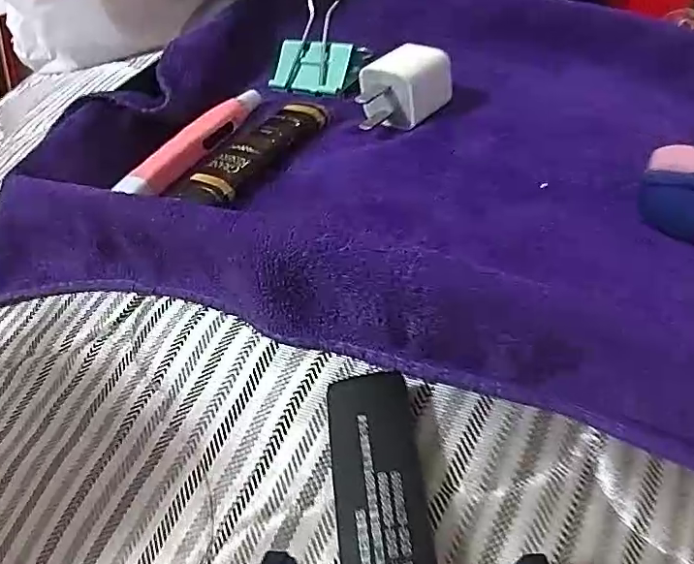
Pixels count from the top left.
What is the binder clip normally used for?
Holding papers together

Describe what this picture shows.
A few small items, including a white charger, a teal clip, a dark tube and a pink and white stick-shaped object, lie on a purple cloth over striped fabric.

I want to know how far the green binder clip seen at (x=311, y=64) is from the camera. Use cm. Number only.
27.8

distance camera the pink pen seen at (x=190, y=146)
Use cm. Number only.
24.7

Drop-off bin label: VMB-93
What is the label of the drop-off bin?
The drop-off bin label is VMB-93.

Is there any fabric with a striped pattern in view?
Yes, there is.

